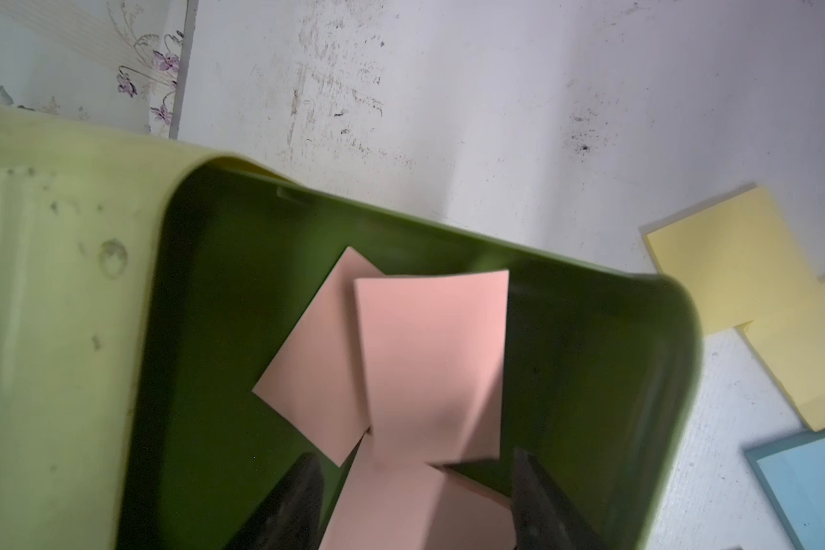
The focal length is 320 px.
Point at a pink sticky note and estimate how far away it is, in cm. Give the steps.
Location: (416, 398)
Edge pixels: (431, 277), (442, 463)
Size in pixels = √((442 - 431)² + (463 - 277)²) = 186 px
Physical size ≈ 7.2 cm
Distance from the camera = focal length · physical size / size in pixels = 320 · 7.2 / 186 = 12.4 cm
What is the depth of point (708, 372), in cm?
23.5
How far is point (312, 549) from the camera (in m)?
0.082
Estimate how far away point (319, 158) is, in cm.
31.5
